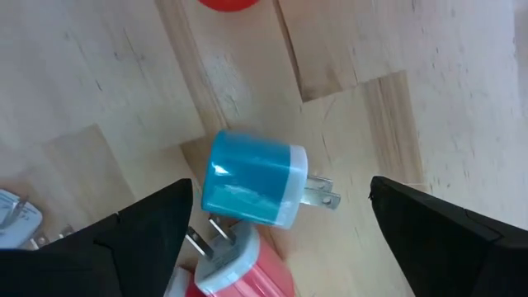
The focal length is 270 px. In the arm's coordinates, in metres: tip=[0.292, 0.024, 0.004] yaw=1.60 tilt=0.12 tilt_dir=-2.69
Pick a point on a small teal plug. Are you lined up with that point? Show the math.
Small teal plug: at (251, 191)
Where the gripper would land: (289, 194)
Gap right in the picture ≈ -0.015 m
Gap up in the picture ≈ 0.005 m
Picture right, in the arm's axes = (cos(yaw), sin(yaw)) = (cos(1.60), sin(1.60)) = (-0.029, 1.000)
Picture up, in the arm's axes = (-sin(yaw), cos(yaw)) = (-1.000, -0.029)
Move = gap right × picture right + gap up × picture up = -0.015 × (-0.029, 1.000) + 0.005 × (-1.000, -0.029) = (-0.005, -0.015) m
Target = tip + move = (0.292, 0.024) + (-0.005, -0.015) = (0.287, 0.009) m
Length of the move = √((-0.005)² + (-0.015)²) = 0.016 m
Lined up (within 0.02 m)? 0.016 < 0.02, so yes
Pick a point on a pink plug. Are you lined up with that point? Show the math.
Pink plug: at (239, 276)
Where the gripper would land: (289, 194)
Gap right in the picture ≈ -0.020 m
Gap up in the picture ≈ -0.030 m
Picture right, in the arm's axes = (cos(yaw), sin(yaw)) = (cos(1.60), sin(1.60)) = (-0.029, 1.000)
Picture up, in the arm's axes = (-sin(yaw), cos(yaw)) = (-1.000, -0.029)
Move = gap right × picture right + gap up × picture up = -0.020 × (-0.029, 1.000) + (-0.030) × (-1.000, -0.029) = (0.031, -0.019) m
Target = tip + move = (0.292, 0.024) + (0.031, -0.019) = (0.323, 0.005) m
Length of the move = √(0.031² + (-0.019)²) = 0.036 m
Lined up (within 0.02 m)? 0.036 ≥ 0.02, so no
